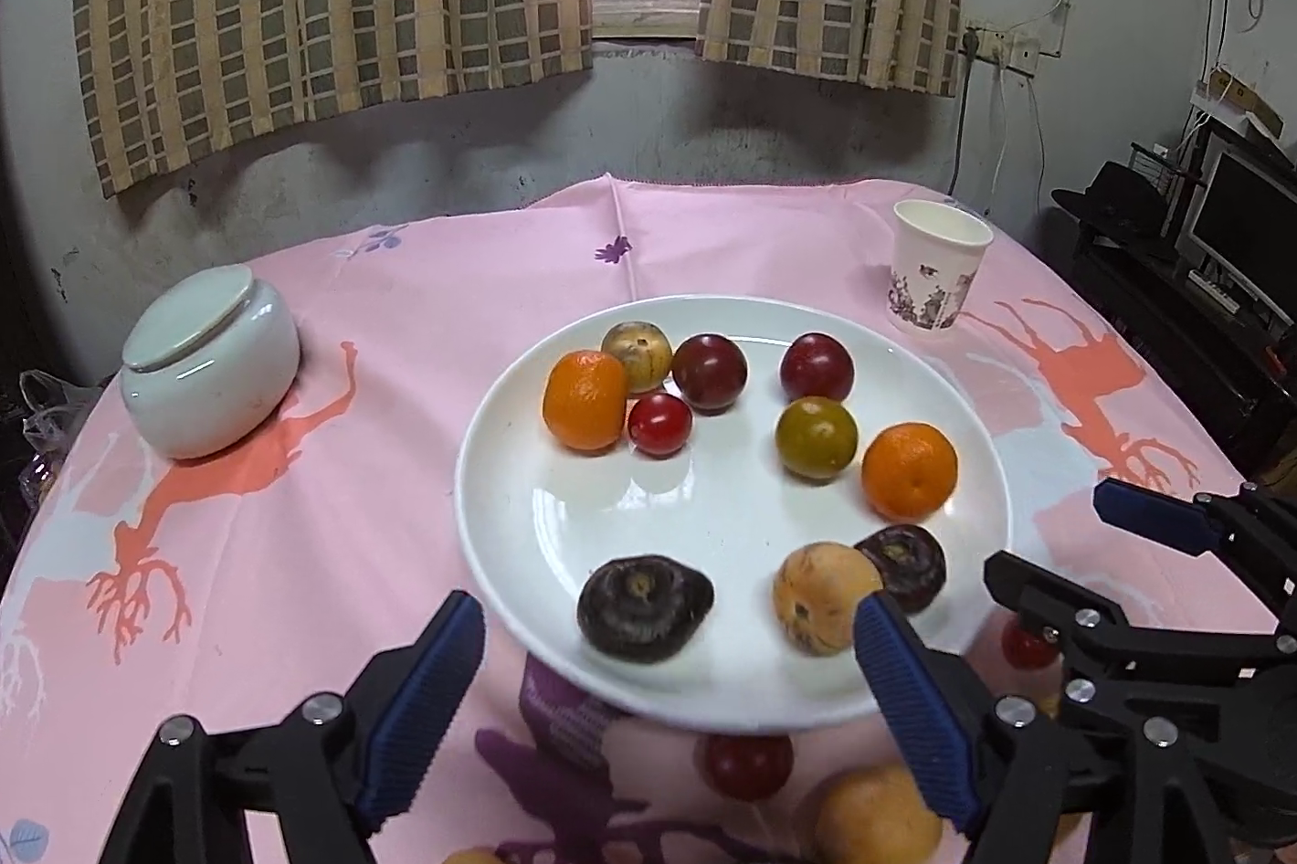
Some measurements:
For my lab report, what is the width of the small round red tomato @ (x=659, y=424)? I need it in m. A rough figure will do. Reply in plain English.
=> About 0.03m.
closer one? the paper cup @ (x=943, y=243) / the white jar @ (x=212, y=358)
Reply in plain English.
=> The white jar, it seems.
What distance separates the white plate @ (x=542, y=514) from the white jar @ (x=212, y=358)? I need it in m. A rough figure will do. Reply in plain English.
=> Approximately 0.22m.
